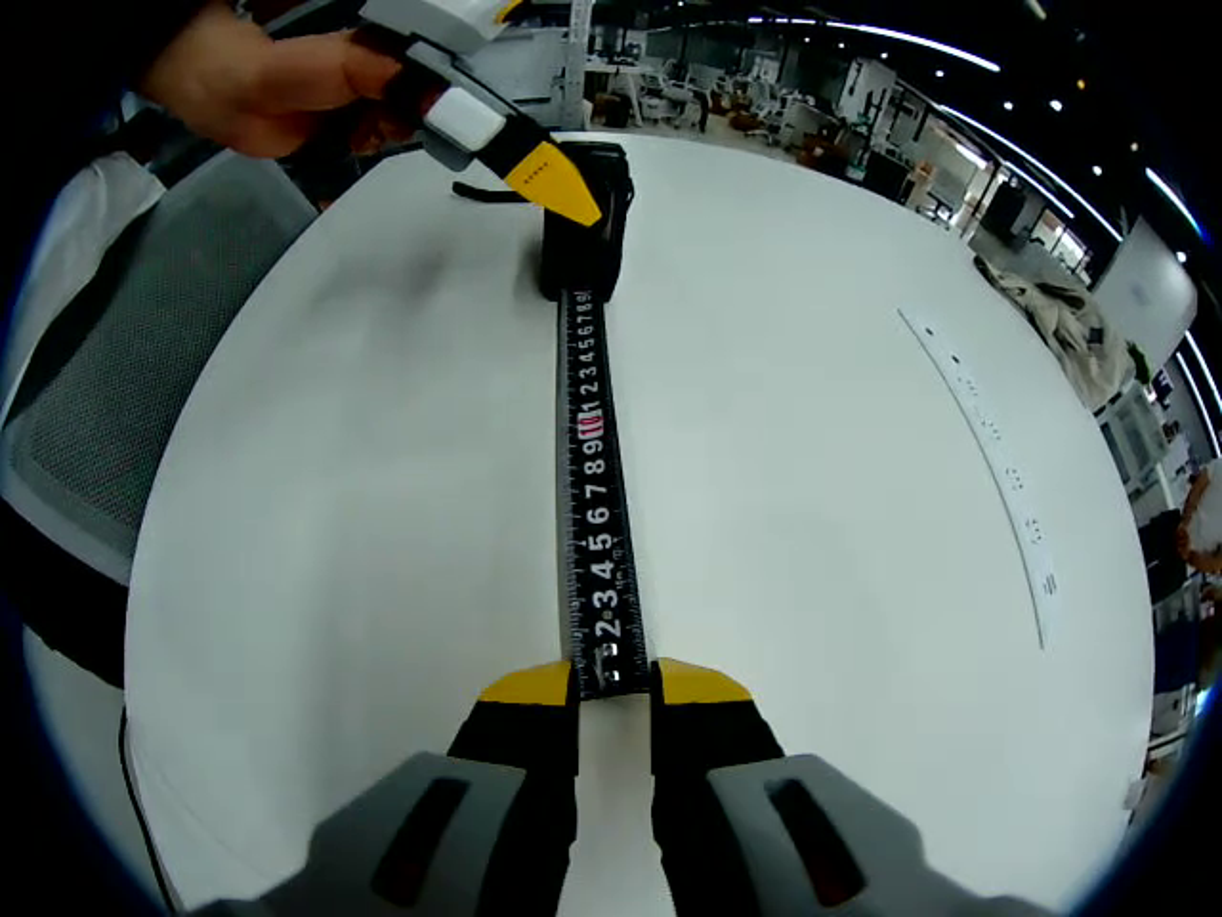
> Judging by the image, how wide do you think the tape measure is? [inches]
Best guess: 0.9 inches.
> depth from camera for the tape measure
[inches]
I'd say 5.1 inches.
